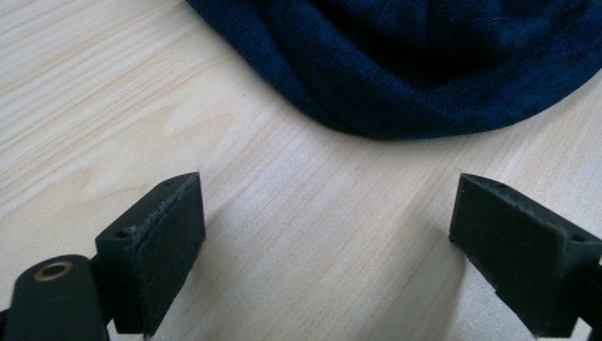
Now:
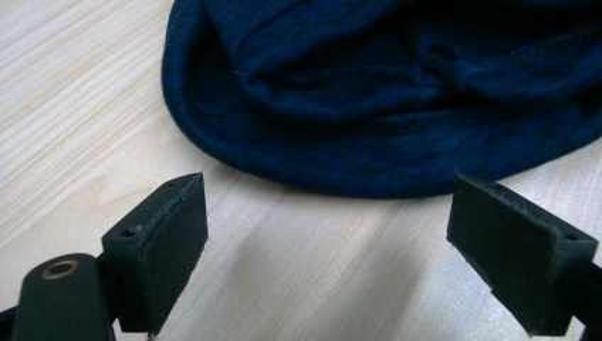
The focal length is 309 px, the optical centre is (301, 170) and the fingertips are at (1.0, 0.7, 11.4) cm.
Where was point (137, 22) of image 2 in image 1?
[146, 3]
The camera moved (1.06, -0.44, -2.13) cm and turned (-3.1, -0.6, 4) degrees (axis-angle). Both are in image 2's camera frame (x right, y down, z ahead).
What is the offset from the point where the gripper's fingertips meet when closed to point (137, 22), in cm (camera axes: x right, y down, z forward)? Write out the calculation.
Match in image 1: (146, 3)
Lens distortion: small
With the camera's turn undone = (146, 3) rotated by (3.1, 0.6, -4) degrees = (133, -7)
Parallax in y = -7 - 22 = -29 px
Pixels from centre = -7 - 170 = -177 px
Depth = (focal length * move down - pixels from centre * move ahead) / parallax = (309 * (-0.44) - (-177) * (-2.13)) / (-29) = (-135.96 - 377.01) / (-29) = -512.97 / (-29) = 17.7 cm
Right of the camera: about -9.5 cm
Down from the camera: about -8.6 cm
Offset = (right, down, depth) - fingertips = (-9.5, -8.6, 17.7) - (1.0, 0.7, 11.4) = (-10.5, -9.3, 6.3) cm
Would the fingertips close on that exact spot? no
